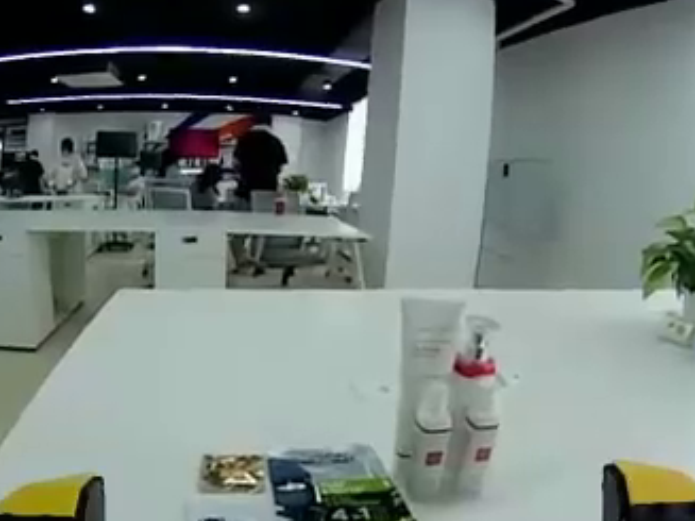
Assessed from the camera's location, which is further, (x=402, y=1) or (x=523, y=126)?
(x=523, y=126)

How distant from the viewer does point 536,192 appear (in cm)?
330.4

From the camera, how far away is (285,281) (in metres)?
3.57

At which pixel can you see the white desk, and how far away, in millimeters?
(285,351), 735 millimeters

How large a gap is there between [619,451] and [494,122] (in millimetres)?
3835

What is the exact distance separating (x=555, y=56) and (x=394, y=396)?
3474mm

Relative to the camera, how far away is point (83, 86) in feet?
16.10

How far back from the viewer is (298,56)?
470.8 cm

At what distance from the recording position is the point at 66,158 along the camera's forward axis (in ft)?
16.04

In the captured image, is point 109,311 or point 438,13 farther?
point 438,13

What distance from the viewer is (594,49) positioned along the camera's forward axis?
2.69 meters

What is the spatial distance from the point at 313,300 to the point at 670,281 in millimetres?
918

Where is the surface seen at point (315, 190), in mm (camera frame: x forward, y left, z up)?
(5382, 384, 847)

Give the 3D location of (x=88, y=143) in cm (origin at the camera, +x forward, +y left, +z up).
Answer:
(508.8, 342.1, 156.7)

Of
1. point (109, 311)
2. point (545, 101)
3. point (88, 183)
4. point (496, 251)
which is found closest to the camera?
point (109, 311)

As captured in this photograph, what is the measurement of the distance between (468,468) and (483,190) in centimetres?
282.6

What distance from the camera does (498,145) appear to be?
3.76 meters

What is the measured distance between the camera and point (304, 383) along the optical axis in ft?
2.02
